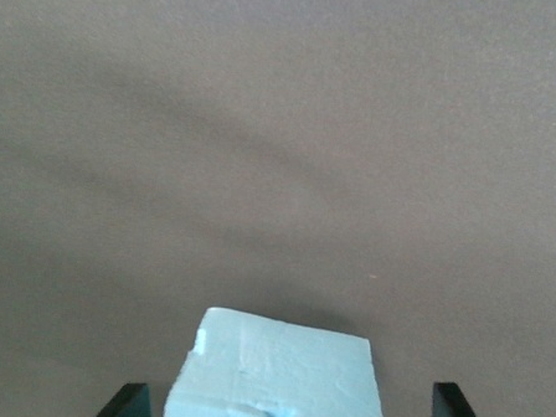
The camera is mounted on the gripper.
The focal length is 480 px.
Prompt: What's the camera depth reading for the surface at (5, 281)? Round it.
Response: Approximately 18 centimeters

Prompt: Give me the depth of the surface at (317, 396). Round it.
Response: Approximately 13 centimeters

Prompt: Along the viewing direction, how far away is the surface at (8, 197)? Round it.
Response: Approximately 17 centimeters

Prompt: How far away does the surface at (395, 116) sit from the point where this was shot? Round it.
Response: Approximately 16 centimeters

